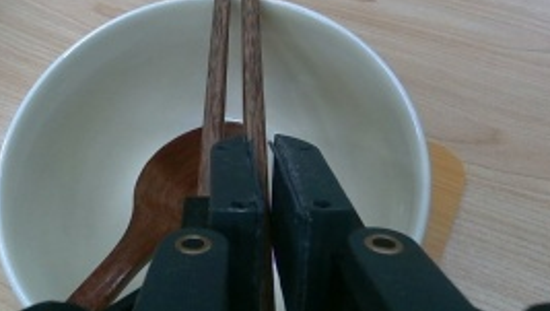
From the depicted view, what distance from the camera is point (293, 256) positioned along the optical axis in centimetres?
8.1

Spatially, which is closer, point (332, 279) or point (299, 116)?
point (332, 279)

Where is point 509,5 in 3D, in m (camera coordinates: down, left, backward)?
(-0.077, -0.119, -0.241)

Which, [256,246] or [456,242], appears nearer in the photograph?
[256,246]

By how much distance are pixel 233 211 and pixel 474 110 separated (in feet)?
0.555

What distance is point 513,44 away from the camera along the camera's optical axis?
23.0 centimetres

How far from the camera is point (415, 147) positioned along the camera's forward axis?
0.411 ft

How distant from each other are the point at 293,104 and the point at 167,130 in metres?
0.052

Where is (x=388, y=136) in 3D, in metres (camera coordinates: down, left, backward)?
(-0.006, -0.033, -0.138)

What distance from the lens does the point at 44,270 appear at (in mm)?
118

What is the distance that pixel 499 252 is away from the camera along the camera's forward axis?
0.183 m

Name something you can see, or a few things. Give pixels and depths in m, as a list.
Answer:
- spoon (165, 186): 0.146 m
- white bowl (97, 132): 0.157 m

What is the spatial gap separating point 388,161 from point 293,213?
6.6 cm

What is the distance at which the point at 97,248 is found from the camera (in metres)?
0.154

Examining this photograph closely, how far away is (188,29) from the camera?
155mm

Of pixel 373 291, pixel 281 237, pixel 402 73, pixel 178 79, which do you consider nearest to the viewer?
pixel 373 291

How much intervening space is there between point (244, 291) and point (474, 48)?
196mm

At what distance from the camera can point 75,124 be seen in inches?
5.77
